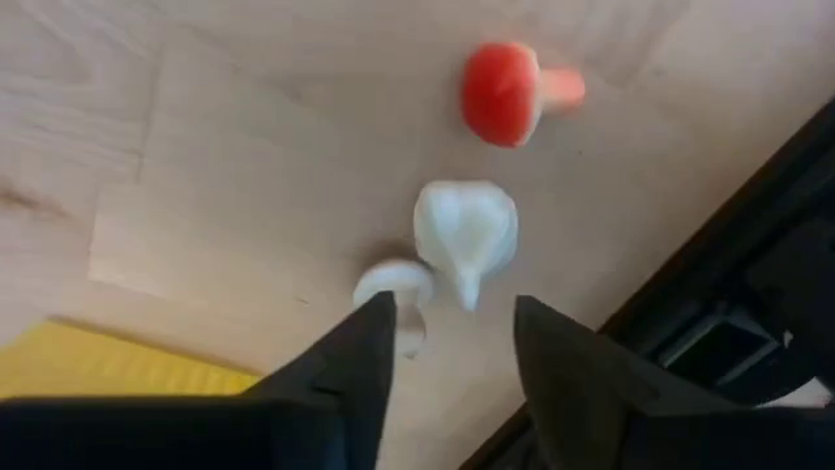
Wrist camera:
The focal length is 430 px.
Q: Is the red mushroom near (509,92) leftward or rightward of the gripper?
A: My answer: right.
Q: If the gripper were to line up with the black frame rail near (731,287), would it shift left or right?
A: right
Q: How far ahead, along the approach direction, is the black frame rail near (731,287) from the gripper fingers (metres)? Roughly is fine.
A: About 0.05 m, forward only.
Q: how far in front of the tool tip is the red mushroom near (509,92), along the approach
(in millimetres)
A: Looks like 18 mm.
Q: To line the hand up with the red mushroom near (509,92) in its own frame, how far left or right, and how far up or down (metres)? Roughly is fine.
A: Go 0.01 m to the right and 0.05 m up.
